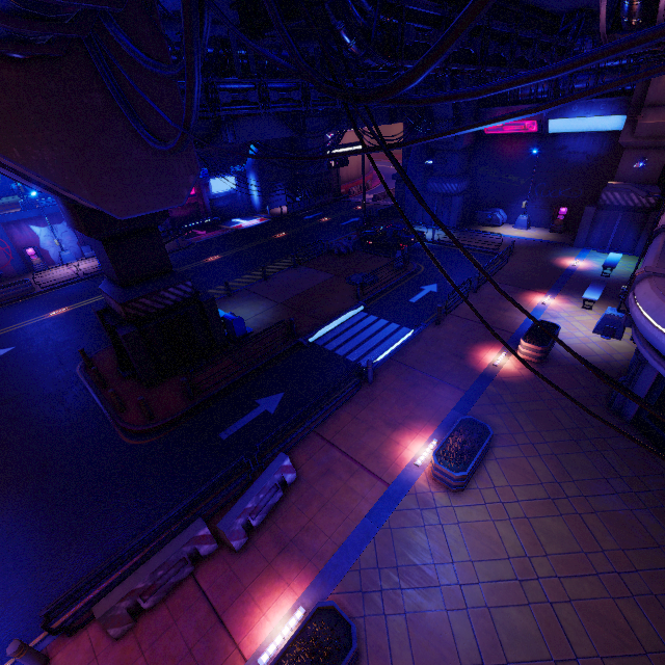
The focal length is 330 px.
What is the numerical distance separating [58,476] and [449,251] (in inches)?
1006

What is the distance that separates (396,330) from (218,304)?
1096 cm

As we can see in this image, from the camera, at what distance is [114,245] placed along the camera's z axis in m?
12.6

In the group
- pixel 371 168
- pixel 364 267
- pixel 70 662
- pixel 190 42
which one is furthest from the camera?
pixel 371 168

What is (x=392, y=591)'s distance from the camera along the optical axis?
24.6 feet

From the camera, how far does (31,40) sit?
5.52m

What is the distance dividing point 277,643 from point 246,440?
583cm

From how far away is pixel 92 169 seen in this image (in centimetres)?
754

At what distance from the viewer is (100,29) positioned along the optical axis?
6.89 meters

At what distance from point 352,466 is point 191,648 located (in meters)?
5.47

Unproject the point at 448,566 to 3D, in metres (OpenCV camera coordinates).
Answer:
(2.72, 5.51, 7.82)

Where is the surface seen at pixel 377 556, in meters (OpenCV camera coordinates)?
(1.10, 5.47, 8.12)

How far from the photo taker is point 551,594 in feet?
23.7

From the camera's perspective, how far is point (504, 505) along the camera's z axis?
8906 mm

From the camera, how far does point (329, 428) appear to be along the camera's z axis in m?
11.6

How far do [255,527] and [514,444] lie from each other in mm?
8144

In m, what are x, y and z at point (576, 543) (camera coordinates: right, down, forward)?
(5.87, 5.09, 8.01)

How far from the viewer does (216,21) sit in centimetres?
1334

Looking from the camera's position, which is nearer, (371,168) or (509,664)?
(509,664)

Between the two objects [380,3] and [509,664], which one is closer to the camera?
[509,664]

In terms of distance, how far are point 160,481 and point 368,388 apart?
25.5 feet

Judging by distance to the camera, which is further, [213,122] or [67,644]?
[213,122]

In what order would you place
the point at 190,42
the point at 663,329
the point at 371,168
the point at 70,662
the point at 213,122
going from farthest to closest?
1. the point at 371,168
2. the point at 213,122
3. the point at 663,329
4. the point at 70,662
5. the point at 190,42
